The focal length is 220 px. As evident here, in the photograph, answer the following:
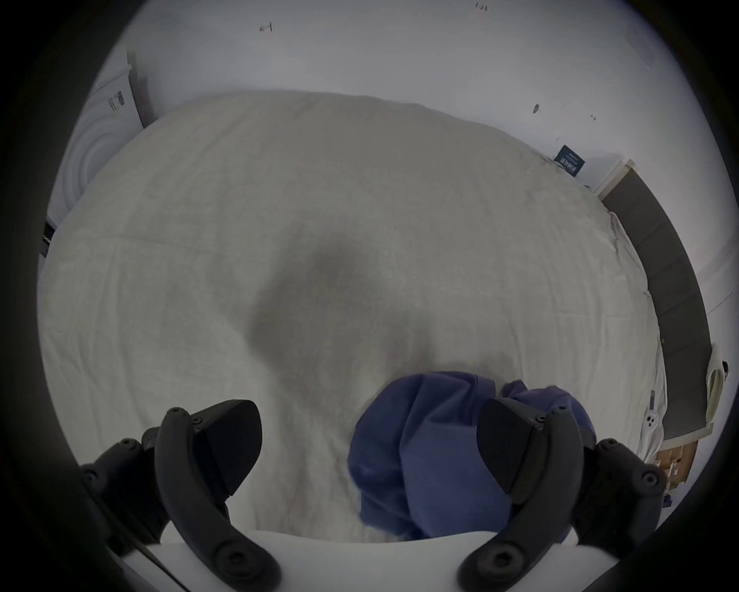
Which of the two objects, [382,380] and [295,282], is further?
[295,282]

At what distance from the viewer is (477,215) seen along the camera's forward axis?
282mm

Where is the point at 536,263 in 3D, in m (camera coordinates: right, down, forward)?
(0.254, -0.051, 0.268)

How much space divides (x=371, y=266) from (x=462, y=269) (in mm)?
106

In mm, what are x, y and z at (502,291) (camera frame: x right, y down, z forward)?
(160, -7, 232)

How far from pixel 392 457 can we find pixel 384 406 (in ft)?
0.140

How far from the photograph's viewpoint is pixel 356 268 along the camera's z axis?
20.9cm

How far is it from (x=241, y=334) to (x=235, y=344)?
10 mm

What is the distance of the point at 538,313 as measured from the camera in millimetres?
230

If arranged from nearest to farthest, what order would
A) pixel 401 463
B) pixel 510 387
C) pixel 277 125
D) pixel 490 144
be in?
pixel 401 463
pixel 510 387
pixel 277 125
pixel 490 144

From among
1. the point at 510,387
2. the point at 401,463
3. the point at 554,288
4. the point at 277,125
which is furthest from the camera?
the point at 277,125

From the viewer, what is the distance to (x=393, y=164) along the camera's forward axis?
0.989ft

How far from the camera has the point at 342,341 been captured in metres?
0.179

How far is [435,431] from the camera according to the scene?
0.487 feet

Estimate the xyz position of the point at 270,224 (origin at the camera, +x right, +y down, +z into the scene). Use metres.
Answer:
(-0.109, -0.079, 0.213)

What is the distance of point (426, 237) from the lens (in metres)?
0.243

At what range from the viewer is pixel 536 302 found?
0.778 ft

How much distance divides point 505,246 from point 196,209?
420 millimetres

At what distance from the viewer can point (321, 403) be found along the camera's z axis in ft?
0.512

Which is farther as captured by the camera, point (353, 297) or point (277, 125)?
point (277, 125)

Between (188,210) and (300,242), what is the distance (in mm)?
173

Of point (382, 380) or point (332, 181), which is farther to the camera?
point (332, 181)

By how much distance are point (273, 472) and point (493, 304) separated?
27.0cm
